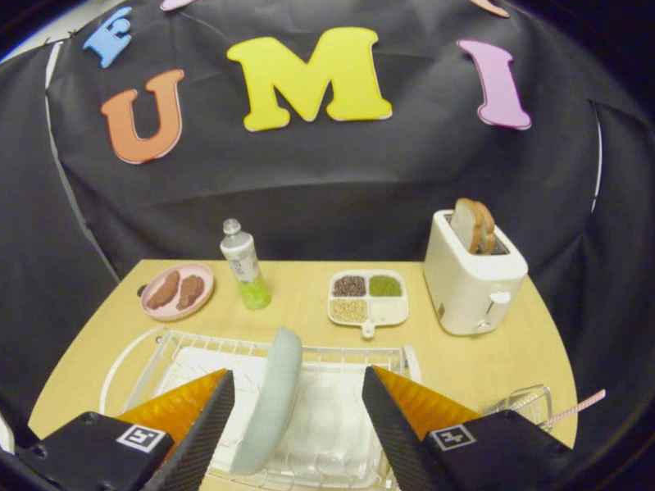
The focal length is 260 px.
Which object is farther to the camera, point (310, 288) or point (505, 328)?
point (310, 288)

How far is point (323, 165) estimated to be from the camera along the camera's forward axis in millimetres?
617

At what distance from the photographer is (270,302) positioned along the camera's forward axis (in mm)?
569

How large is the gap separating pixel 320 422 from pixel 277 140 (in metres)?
0.660

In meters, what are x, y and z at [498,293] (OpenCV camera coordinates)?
(0.288, 0.082, 0.367)

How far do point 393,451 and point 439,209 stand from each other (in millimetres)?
676

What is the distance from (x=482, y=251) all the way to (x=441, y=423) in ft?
1.426

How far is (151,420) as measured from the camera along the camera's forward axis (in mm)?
65

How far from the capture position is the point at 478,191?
0.616 m

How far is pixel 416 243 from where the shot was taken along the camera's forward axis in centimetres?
72.2

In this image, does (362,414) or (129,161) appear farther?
(129,161)

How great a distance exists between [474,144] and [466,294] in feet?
1.447

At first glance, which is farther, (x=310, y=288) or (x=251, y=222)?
(x=251, y=222)

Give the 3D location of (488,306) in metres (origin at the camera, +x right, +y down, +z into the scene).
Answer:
(0.282, 0.111, 0.384)

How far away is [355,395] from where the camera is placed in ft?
1.131

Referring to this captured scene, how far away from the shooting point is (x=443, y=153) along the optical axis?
1.872 feet

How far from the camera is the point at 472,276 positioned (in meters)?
0.370

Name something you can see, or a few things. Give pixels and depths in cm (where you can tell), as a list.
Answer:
- white toaster (473, 283): 37.1 cm
- wooden table (491, 361): 37.9 cm
- pink dish (178, 291): 58.7 cm
- pale plate (270, 402)
- small wire basket (527, 402)
- small bottle (243, 264): 47.2 cm
